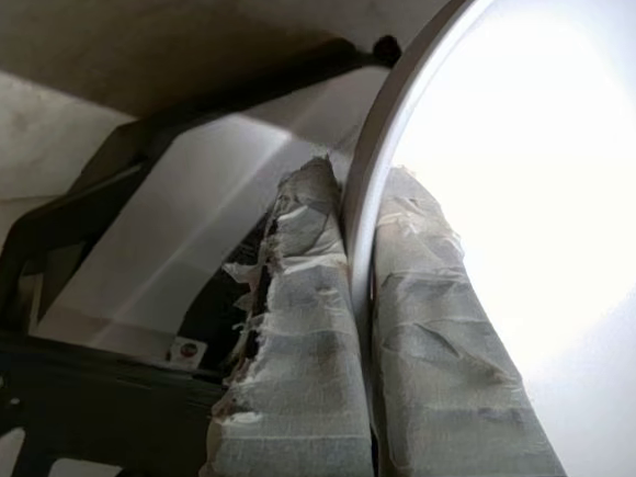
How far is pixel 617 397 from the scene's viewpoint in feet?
0.455

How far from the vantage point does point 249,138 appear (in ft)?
1.667

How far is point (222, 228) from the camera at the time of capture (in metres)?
0.526

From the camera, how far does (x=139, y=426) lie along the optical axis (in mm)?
328

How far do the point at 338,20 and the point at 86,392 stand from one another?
1.755 feet

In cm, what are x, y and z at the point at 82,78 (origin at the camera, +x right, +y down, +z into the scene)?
(-23.2, -15.7, 69.0)

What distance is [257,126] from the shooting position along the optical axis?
19.94 inches

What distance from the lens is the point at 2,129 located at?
27.00 inches

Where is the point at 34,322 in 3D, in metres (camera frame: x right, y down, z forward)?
(-0.219, 0.065, 0.542)

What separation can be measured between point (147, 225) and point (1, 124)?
26.6cm

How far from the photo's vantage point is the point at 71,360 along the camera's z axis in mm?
313

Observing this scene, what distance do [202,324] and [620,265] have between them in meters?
0.468

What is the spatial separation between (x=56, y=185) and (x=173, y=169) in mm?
269

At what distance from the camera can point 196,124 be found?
50.7 cm

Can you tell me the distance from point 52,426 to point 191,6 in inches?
19.37

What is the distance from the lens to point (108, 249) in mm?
525

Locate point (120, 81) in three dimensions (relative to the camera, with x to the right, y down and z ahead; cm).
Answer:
(-19.8, -15.6, 70.2)
